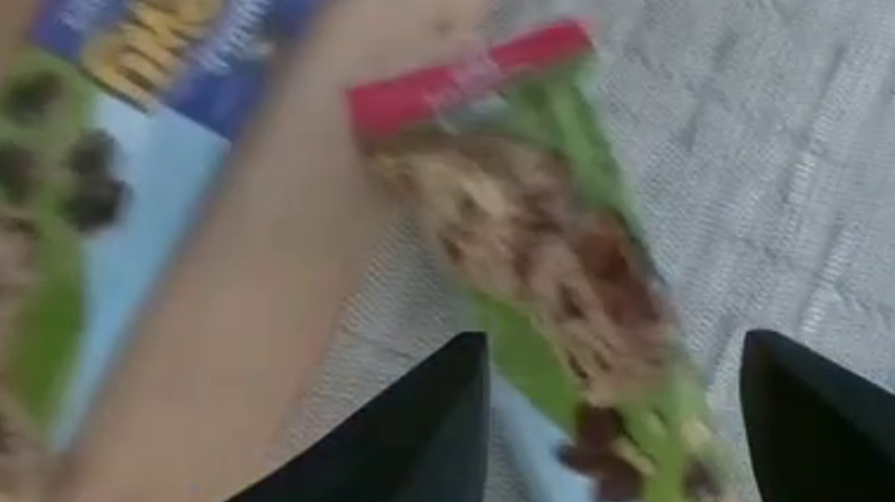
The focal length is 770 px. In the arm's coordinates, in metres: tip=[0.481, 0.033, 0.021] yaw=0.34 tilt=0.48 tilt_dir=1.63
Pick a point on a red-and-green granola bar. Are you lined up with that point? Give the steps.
Red-and-green granola bar: at (567, 323)
Going straight down, the gripper lands at: (603, 357)
Gap right in the image: about -0.006 m
Gap up in the image: about 0.005 m
Image right, in the arm's axes = (cos(yaw), sin(yaw)) = (cos(0.34), sin(0.34)) = (0.943, 0.333)
Image up, in the arm's axes = (-sin(yaw), cos(yaw)) = (-0.333, 0.943)
Move = gap right * image right + gap up * image up = -0.006 * (0.943, 0.333) + 0.005 * (-0.333, 0.943) = (-0.007, 0.003) m
Target = tip + move = (0.481, 0.033) + (-0.007, 0.003) = (0.474, 0.036) m
Length of the move = sqrt((-0.007)^2 + 0.003^2) = 0.008 m
Lined up (within 0.02 m)? 0.008 < 0.02, so yes
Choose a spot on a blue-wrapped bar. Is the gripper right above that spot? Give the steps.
Blue-wrapped bar: at (60, 204)
Going straight down, the gripper lands at: (603, 357)
Gap right in the image: about -0.078 m
Gap up in the image: about 0.021 m
Image right, in the arm's axes = (cos(yaw), sin(yaw)) = (cos(0.34), sin(0.34)) = (0.943, 0.333)
Image up, in the arm's axes = (-sin(yaw), cos(yaw)) = (-0.333, 0.943)
Move = gap right * image right + gap up * image up = -0.078 * (0.943, 0.333) + 0.021 * (-0.333, 0.943) = (-0.081, -0.006) m
Target = tip + move = (0.481, 0.033) + (-0.081, -0.006) = (0.400, 0.027) m
Length of the move = sqrt((-0.081)^2 + (-0.006)^2) = 0.081 m
Lined up (within 0.02 m)? 0.081 >= 0.02, so no
